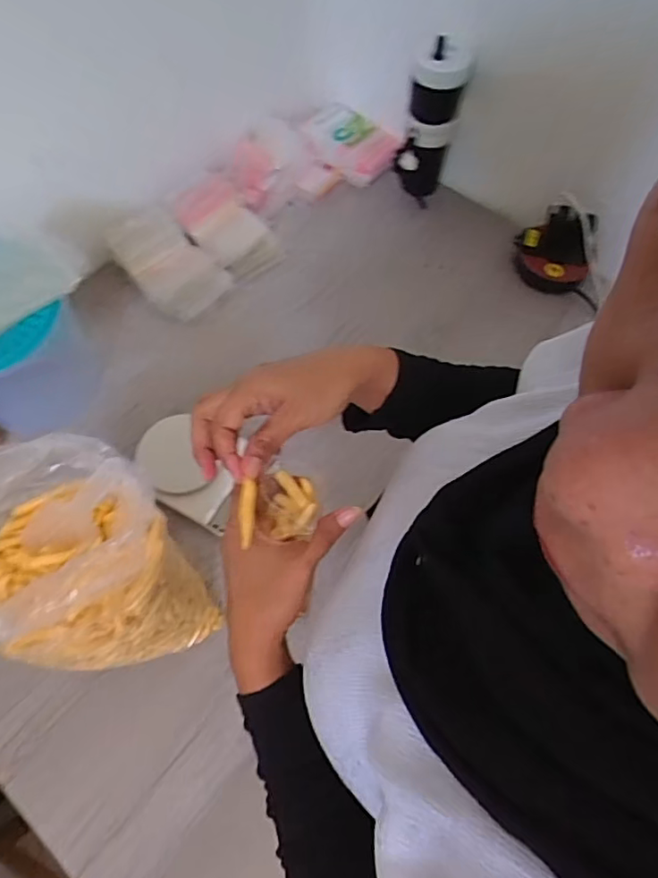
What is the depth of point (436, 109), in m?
0.876
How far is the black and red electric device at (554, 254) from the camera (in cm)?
91.0
